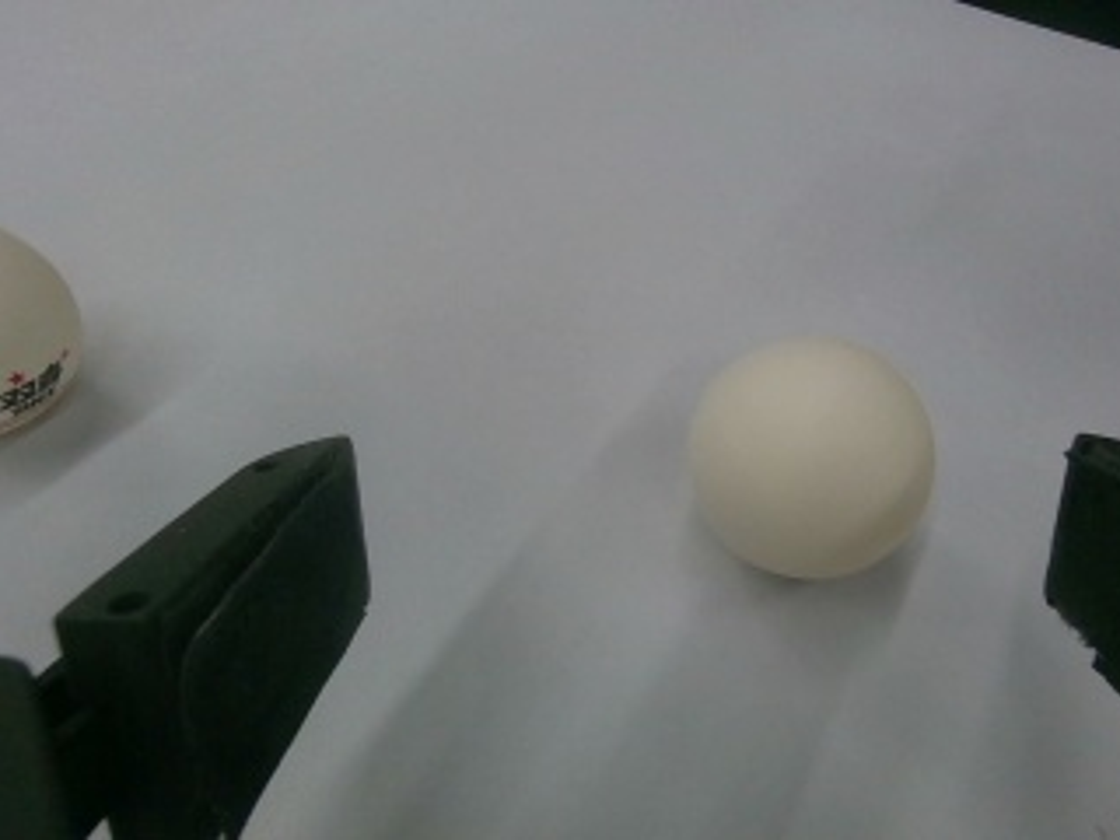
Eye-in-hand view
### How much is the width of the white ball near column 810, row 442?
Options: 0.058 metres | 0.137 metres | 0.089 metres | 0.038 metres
0.038 metres

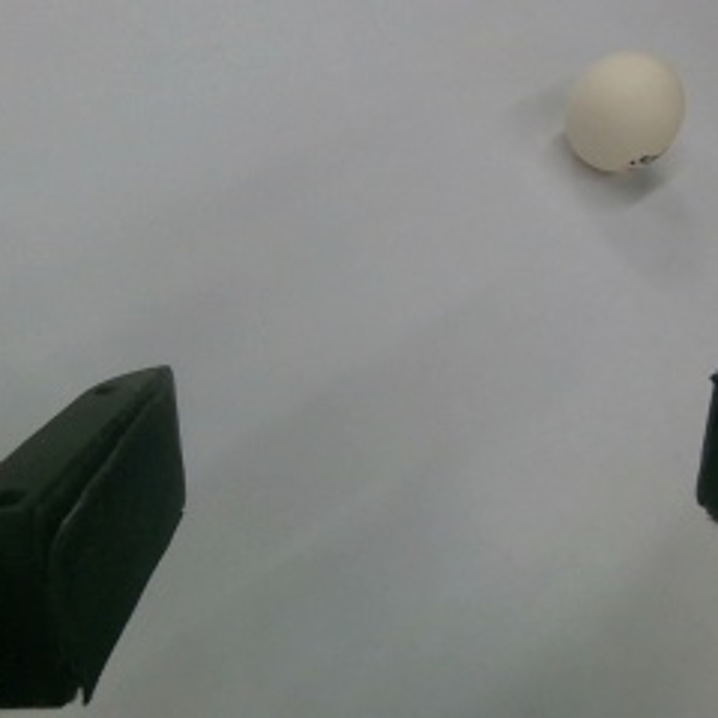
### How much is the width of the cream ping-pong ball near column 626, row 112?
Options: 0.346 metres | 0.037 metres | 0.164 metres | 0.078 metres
0.037 metres

